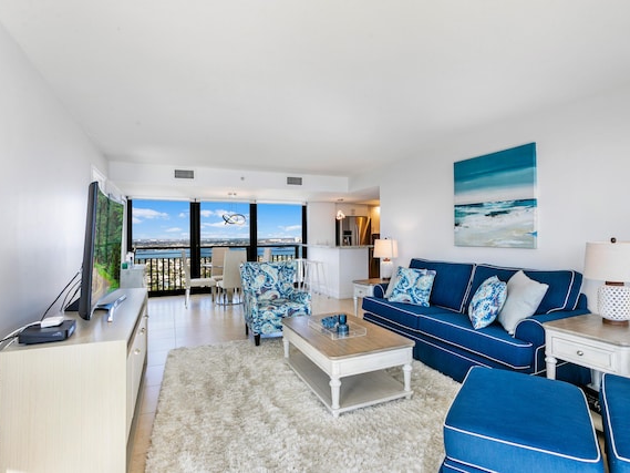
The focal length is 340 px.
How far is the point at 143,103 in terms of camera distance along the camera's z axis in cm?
304

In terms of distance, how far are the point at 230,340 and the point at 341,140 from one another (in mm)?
2742

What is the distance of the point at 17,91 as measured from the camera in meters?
2.16

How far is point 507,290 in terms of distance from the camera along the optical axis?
9.57 feet

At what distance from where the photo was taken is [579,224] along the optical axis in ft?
9.34

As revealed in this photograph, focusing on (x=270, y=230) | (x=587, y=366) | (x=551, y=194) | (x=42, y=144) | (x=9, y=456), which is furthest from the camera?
(x=270, y=230)

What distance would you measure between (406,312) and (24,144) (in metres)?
3.30

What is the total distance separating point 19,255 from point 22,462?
1209 mm

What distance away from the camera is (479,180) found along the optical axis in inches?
145

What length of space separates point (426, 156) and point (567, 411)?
11.9 feet

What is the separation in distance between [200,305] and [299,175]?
297 cm

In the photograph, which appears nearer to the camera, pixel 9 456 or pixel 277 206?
pixel 9 456

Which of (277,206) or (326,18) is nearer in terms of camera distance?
(326,18)

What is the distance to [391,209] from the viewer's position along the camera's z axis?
5.29 m

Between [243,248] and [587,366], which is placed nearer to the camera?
[587,366]

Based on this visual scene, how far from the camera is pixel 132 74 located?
2.52m

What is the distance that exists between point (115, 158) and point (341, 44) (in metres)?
4.31

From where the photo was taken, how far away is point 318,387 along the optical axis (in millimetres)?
2640

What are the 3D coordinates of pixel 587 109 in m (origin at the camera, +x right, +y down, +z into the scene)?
(2.31, -1.08, 2.79)

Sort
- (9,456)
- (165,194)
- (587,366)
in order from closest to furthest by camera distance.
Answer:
(9,456) → (587,366) → (165,194)

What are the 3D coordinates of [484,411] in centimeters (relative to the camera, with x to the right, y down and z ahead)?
(75, 77, 147)

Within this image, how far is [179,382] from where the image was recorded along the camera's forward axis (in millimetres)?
2906

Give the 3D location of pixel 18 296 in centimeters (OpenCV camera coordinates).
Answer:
(-183, 37, 218)
